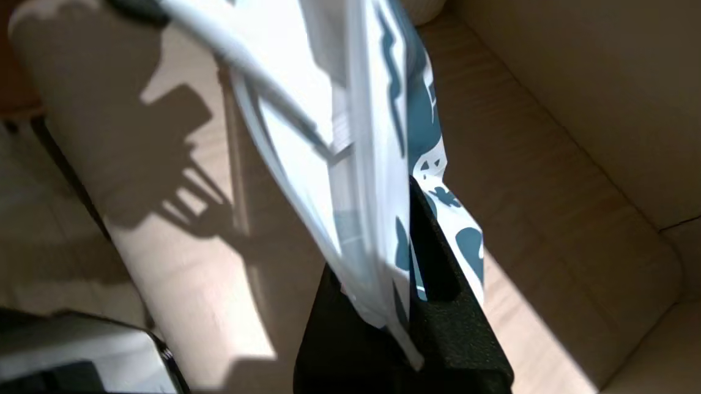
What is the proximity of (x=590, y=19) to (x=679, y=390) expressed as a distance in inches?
10.10

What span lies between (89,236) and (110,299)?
0.178 m

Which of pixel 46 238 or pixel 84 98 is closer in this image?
pixel 84 98

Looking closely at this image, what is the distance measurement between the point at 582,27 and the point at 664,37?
5.7 cm

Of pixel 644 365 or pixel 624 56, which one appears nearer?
pixel 644 365

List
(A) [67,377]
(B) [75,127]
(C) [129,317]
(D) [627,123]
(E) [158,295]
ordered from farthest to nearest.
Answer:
(C) [129,317]
(A) [67,377]
(D) [627,123]
(B) [75,127]
(E) [158,295]

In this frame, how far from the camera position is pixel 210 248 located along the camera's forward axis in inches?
9.81

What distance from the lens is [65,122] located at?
0.903 ft

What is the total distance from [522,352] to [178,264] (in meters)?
0.232

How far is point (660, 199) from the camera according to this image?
317mm

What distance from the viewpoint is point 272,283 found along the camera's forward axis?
0.815ft

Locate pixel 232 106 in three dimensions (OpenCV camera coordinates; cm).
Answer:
(-8.9, -6.9, 29.6)

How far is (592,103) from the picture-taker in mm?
325

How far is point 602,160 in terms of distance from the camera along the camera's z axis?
34.1 centimetres

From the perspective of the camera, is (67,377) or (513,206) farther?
(67,377)

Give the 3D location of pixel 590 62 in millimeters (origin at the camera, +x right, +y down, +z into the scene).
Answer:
(194, -108, 310)

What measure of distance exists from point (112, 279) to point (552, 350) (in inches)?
39.42

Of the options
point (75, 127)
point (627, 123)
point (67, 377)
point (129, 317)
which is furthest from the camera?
point (129, 317)

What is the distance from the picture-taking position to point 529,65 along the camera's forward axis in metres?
0.354

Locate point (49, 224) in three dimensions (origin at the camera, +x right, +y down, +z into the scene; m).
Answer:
(-0.762, 0.071, 0.982)

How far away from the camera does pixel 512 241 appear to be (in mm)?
298

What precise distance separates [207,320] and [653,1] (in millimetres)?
356

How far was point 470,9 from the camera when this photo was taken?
37.6cm
